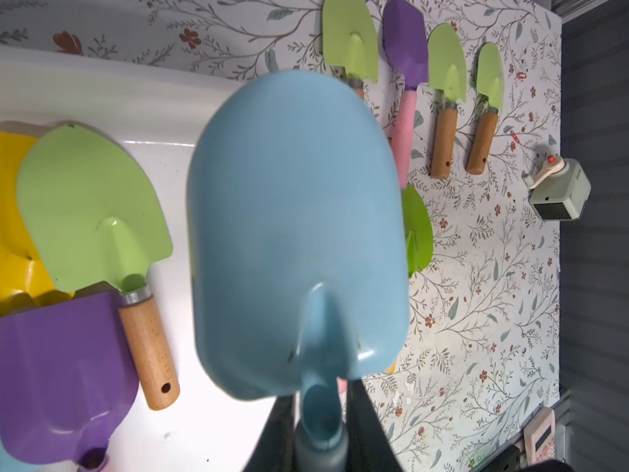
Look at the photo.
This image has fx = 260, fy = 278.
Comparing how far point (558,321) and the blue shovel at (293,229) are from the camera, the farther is point (558,321).
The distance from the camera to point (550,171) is 42.6 cm.
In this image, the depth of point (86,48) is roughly 18.8 cm.
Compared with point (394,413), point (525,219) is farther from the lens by 11.5 cm.
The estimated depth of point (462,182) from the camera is 37.5 cm.
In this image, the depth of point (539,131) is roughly 46.1 cm.
